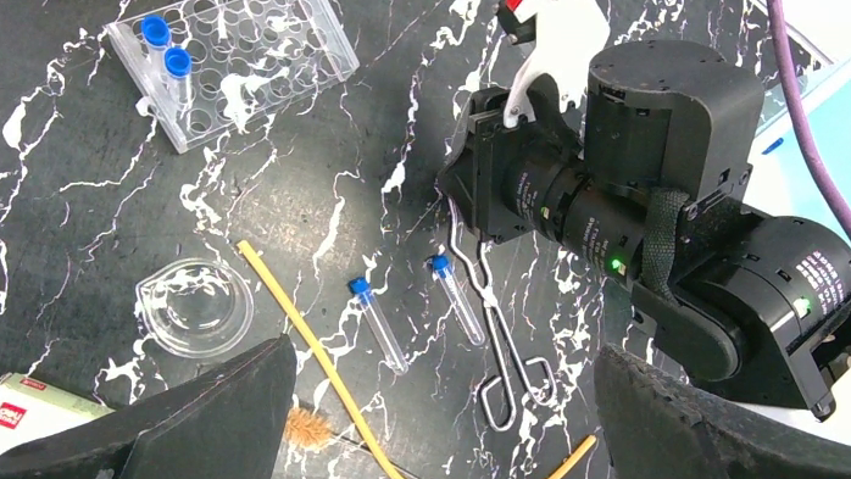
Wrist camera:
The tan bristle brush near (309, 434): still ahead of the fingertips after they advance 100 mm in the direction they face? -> nope
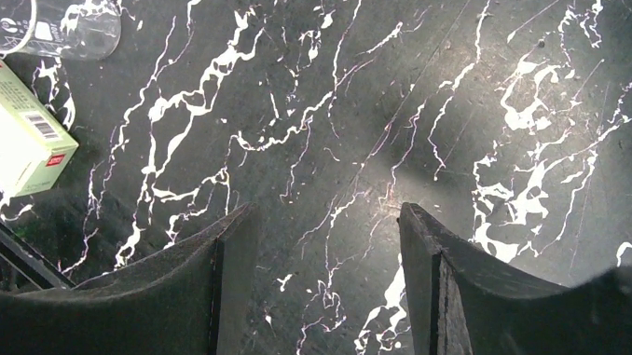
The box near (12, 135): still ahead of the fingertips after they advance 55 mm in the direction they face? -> yep
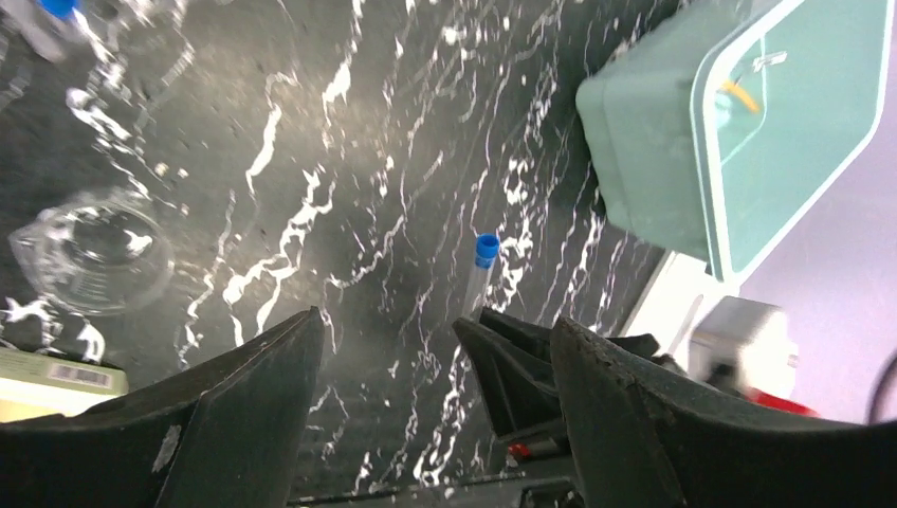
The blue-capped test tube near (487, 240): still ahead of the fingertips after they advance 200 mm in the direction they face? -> nope
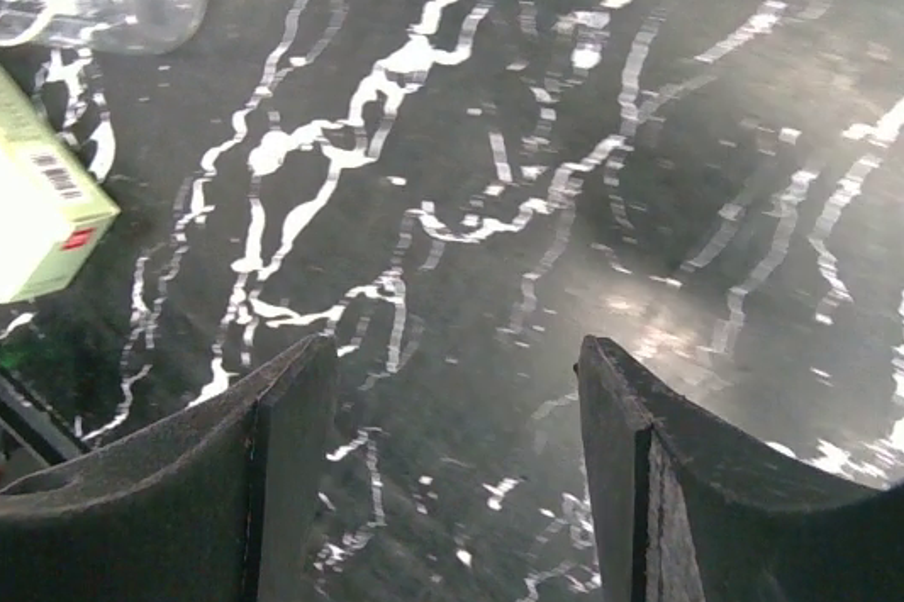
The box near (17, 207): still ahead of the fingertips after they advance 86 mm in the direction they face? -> yep
